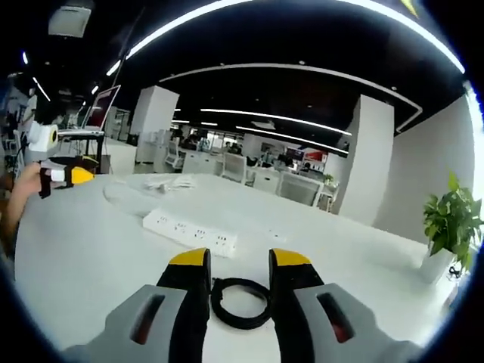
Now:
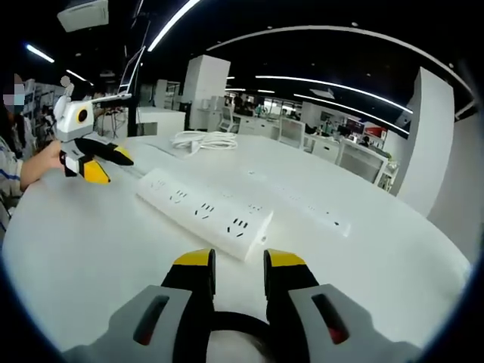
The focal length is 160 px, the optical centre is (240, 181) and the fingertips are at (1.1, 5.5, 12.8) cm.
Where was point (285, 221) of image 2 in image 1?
[245, 241]
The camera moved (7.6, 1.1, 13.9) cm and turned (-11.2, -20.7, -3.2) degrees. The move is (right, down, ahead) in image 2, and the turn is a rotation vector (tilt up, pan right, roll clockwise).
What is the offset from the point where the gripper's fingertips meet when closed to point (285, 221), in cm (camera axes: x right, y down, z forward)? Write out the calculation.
Same point in image 1: (245, 241)
Lens distortion: too large to triangulate
Estimated depth ≈ 24.5 cm
Right of the camera ≈ 7.2 cm
Down from the camera ≈ 6.6 cm
From the fingertips = (right, down, depth) − fingertips = (7.2, 6.6, 24.5) − (1.1, 5.5, 12.8) = (6.1, 1.1, 11.7) cm
Would the fingertips close on that exact spot? no
